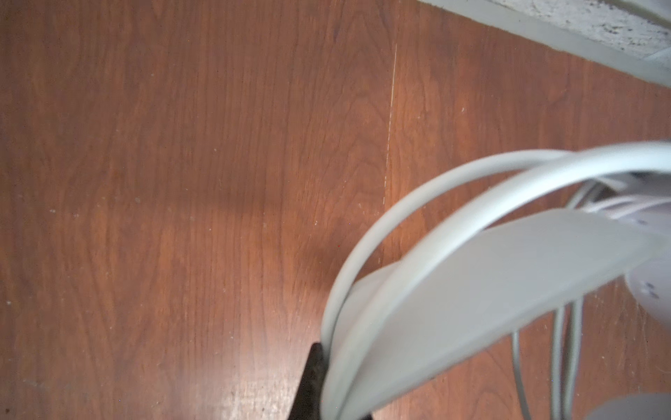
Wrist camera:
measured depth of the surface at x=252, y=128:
155 millimetres
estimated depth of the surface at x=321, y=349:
88 millimetres
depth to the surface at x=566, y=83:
225 millimetres
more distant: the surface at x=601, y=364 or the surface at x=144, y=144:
The surface at x=601, y=364
